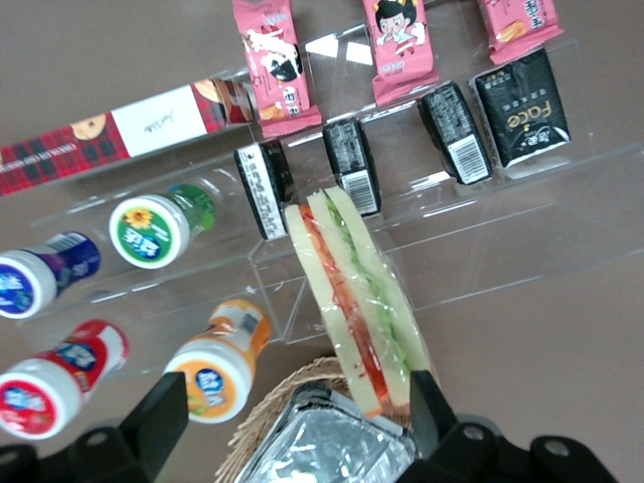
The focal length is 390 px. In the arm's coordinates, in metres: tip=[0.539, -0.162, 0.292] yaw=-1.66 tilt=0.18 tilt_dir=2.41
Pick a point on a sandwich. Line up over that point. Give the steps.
Sandwich: at (357, 301)
Spot straight below the gripper: (326, 288)
Error right in the picture ≈ 0.020 m
Error up in the picture ≈ -0.005 m
Picture right, in the arm's axes = (cos(yaw), sin(yaw)) = (cos(-1.66), sin(-1.66)) = (-0.089, -0.996)
Picture up, in the arm's axes = (-sin(yaw), cos(yaw)) = (0.996, -0.089)
Move = error right × picture right + error up × picture up = 0.020 × (-0.089, -0.996) + (-0.005) × (0.996, -0.089) = (-0.007, -0.019) m
Goal = tip + move = (0.539, -0.162) + (-0.007, -0.019) = (0.532, -0.181) m
Length of the move = √((-0.007)² + (-0.019)²) = 0.02025 m
Already lined up (within 0.02 m)? 0.02025 ≥ 0.02, so no
